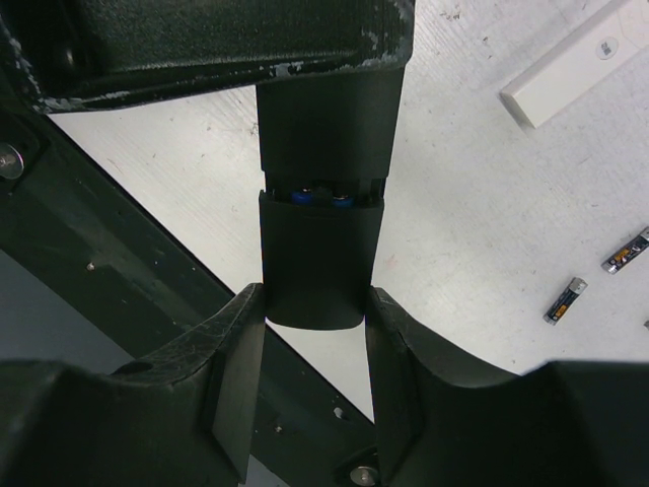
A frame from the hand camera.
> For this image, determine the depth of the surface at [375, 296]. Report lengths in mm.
The surface at [375, 296] sits about 125 mm away.
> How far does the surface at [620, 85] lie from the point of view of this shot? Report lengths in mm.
Maybe 256 mm.
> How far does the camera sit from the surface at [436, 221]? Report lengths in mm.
308 mm from the camera.
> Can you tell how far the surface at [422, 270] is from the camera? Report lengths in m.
Close to 0.325 m.
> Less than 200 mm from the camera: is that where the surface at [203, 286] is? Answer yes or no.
no
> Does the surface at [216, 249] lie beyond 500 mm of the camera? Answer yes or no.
no
